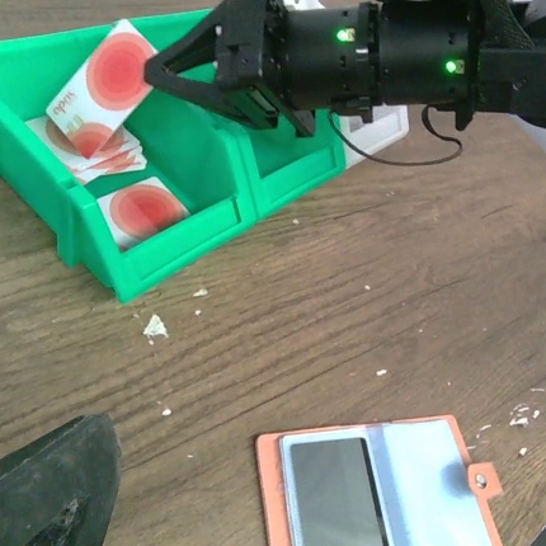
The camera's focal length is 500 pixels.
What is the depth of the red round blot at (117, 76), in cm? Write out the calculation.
Physical size ≈ 5.1 cm
Edge pixels: (114, 109), (123, 33)
Apparent size = √((123 − 114)² + (109 − 33)²) = 77 px
Depth = focal length × physical size / apparent size = 500 × 5.1 / 77 = 33.1 cm
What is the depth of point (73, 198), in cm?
27.4
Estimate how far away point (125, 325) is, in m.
0.33
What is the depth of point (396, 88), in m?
0.28
